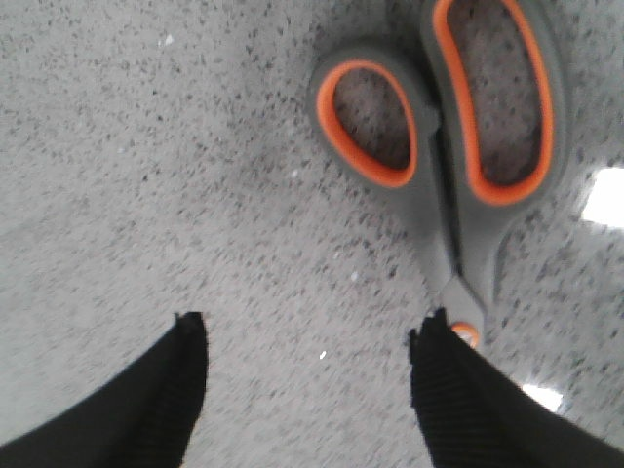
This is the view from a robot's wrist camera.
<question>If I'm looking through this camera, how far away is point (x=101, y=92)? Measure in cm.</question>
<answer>21.7 centimetres</answer>
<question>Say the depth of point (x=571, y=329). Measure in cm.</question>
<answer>17.0 centimetres</answer>
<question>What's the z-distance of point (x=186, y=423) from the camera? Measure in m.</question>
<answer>0.106 metres</answer>
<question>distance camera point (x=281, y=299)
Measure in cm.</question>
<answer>22.2 centimetres</answer>
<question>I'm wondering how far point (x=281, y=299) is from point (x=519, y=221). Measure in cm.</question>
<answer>10.9 centimetres</answer>
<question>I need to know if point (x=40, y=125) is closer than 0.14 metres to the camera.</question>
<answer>no</answer>
